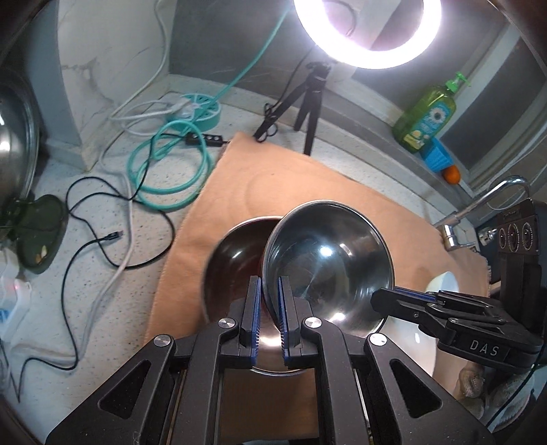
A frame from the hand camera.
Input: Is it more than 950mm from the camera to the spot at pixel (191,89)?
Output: nope
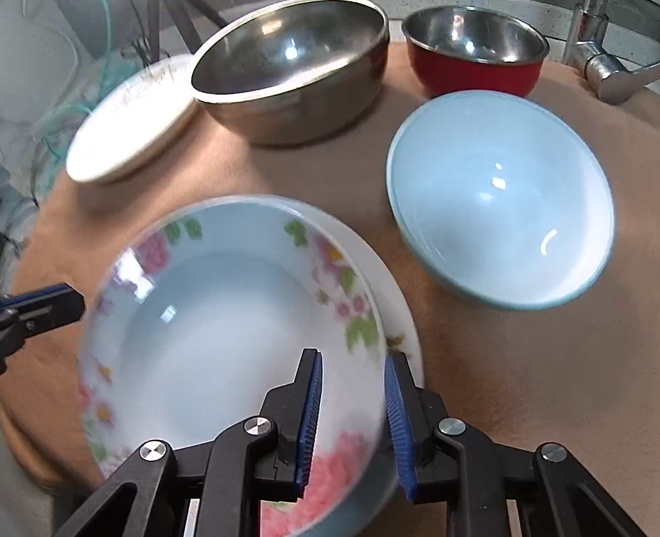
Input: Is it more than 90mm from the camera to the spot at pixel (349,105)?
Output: yep
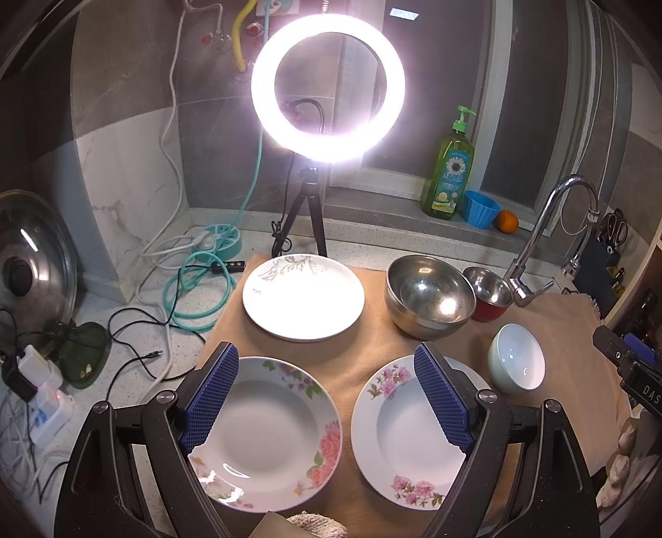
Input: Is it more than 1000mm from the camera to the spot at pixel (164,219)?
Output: nope
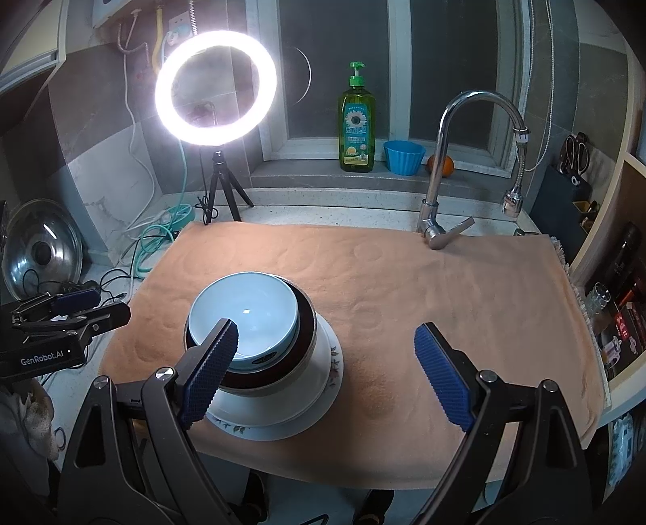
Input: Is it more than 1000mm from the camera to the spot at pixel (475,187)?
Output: nope
